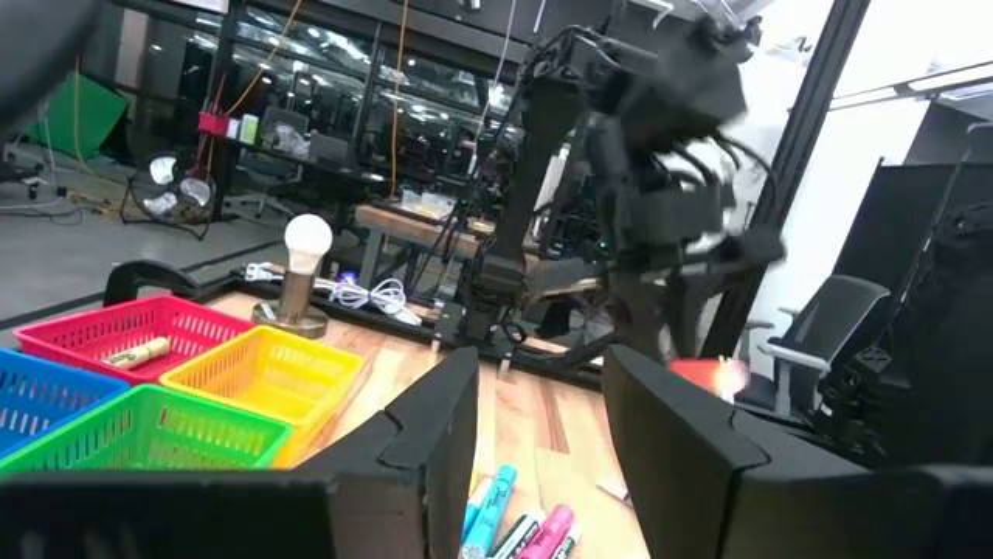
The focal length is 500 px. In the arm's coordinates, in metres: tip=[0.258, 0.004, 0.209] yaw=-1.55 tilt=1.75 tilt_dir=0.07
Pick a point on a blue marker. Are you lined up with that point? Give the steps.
Blue marker: at (481, 536)
Where the gripper would land, going straight down: below the picture
Error right in the picture ~ 0.026 m
Error up in the picture ~ 0.228 m
Picture right, in the arm's axes = (cos(yaw), sin(yaw)) = (cos(-1.55), sin(-1.55)) = (0.021, -1.000)
Picture up, in the arm's axes = (-sin(yaw), cos(yaw)) = (1.000, 0.021)
Move = error right * picture right + error up * picture up = 0.026 * (0.021, -1.000) + 0.228 * (1.000, 0.021) = (0.229, -0.021) m
Goal = tip + move = (0.258, 0.004) + (0.229, -0.021) = (0.487, -0.017) m
Distance to move = sqrt(0.229**2 + (-0.021)**2) = 0.230 m
Lined up (within 0.02 m)? 0.230 >= 0.02, so no
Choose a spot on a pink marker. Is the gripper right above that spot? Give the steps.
Pink marker: at (553, 530)
Where the gripper would land, going straight down: below the picture
Error right in the picture ~ 0.082 m
Error up in the picture ~ 0.251 m
Picture right, in the arm's axes = (cos(yaw), sin(yaw)) = (cos(-1.55), sin(-1.55)) = (0.021, -1.000)
Picture up, in the arm's axes = (-sin(yaw), cos(yaw)) = (1.000, 0.021)
Move = error right * picture right + error up * picture up = 0.082 * (0.021, -1.000) + 0.251 * (1.000, 0.021) = (0.253, -0.077) m
Goal = tip + move = (0.258, 0.004) + (0.253, -0.077) = (0.511, -0.073) m
Distance to move = sqrt(0.253**2 + (-0.077)**2) = 0.264 m
Lined up (within 0.02 m)? 0.264 >= 0.02, so no
